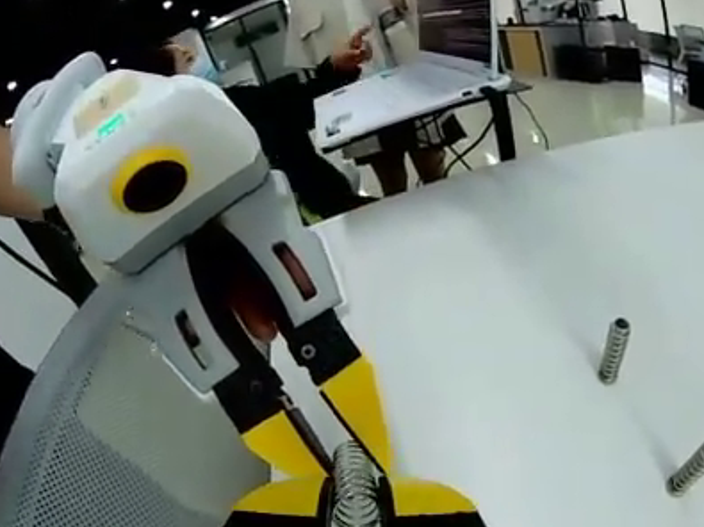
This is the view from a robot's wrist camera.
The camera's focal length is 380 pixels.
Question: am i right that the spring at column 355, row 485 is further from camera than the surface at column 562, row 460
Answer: no

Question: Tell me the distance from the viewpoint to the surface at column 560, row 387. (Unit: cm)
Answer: approx. 24 cm

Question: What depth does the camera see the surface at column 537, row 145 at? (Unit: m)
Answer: approx. 2.37 m

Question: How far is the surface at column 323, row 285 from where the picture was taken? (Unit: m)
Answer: approx. 0.15 m

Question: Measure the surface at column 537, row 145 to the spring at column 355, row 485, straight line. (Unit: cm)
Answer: approx. 277 cm

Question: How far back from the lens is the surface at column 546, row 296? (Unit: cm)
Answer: approx. 32 cm

